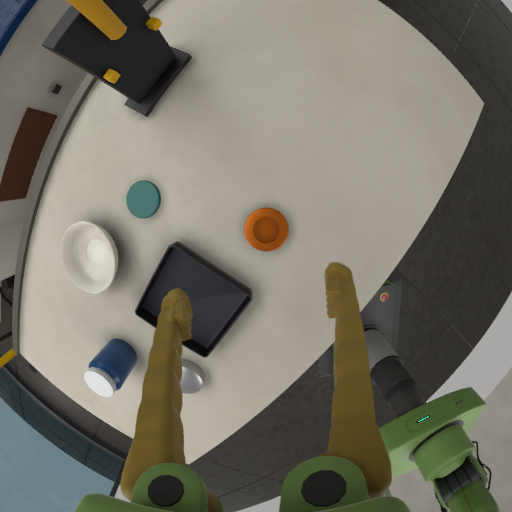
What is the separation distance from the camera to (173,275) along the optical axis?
0.462m

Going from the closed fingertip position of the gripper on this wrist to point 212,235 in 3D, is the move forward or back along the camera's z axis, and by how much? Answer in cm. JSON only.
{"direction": "forward", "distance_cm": 27.4}

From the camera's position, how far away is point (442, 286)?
4.279 ft

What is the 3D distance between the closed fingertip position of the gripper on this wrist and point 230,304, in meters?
0.317

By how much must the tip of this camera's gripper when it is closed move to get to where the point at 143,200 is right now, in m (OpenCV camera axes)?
(-0.213, -0.130, 0.250)

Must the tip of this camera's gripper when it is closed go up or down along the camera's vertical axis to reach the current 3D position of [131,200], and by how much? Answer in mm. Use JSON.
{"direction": "up", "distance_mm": 132}

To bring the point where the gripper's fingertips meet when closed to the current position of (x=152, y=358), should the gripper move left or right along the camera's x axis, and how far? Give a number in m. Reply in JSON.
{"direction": "left", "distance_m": 0.046}

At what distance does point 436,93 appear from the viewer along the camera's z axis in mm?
356

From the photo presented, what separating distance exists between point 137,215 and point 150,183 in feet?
0.220

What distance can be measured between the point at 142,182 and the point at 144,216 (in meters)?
0.065

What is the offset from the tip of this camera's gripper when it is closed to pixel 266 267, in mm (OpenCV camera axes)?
(19, -4, 289)

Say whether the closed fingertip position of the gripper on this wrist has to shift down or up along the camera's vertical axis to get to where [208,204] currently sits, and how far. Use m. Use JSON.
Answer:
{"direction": "up", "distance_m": 0.119}

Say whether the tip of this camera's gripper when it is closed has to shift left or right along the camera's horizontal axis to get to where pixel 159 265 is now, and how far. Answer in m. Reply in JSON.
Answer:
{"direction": "left", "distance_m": 0.178}

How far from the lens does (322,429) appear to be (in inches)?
64.44

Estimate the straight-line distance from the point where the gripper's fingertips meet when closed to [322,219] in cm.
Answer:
30.6

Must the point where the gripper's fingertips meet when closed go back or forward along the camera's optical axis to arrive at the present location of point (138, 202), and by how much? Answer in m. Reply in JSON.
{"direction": "forward", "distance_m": 0.250}

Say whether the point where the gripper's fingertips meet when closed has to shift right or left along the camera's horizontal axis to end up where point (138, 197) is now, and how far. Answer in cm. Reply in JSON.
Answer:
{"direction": "left", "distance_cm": 22.4}

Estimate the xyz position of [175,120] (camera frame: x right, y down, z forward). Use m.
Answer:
(-0.150, -0.252, 0.390)

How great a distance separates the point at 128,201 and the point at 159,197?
6.8 centimetres

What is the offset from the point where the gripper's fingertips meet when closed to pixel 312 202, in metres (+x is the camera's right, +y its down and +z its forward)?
(0.102, -0.123, 0.257)
